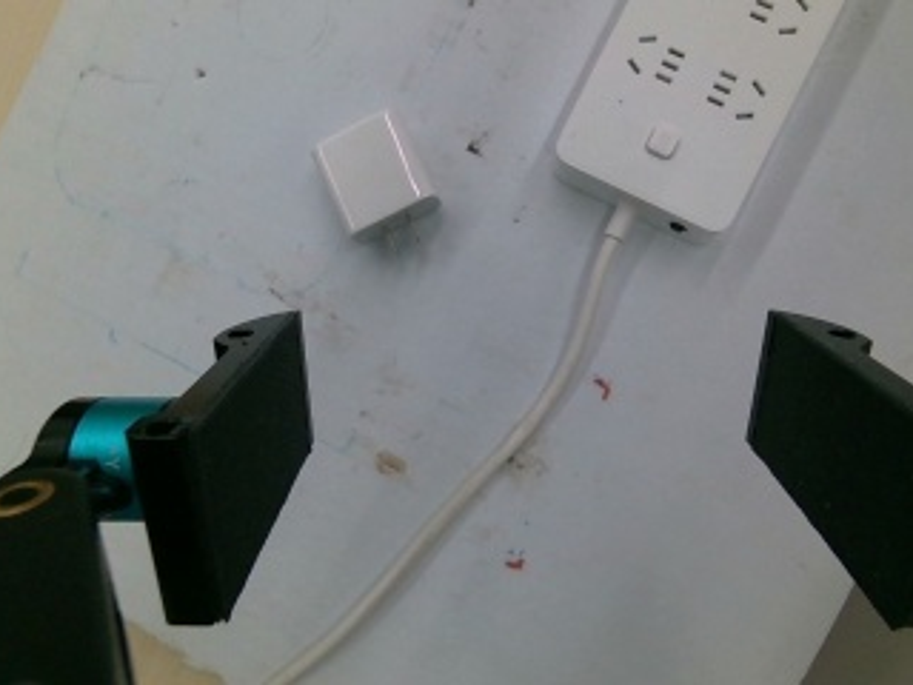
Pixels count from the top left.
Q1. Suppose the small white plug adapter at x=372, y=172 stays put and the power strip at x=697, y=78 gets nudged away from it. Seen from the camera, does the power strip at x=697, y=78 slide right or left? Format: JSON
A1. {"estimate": "right"}

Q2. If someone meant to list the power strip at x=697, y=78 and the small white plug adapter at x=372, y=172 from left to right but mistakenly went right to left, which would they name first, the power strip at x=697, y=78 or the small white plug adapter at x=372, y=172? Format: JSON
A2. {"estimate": "the power strip"}

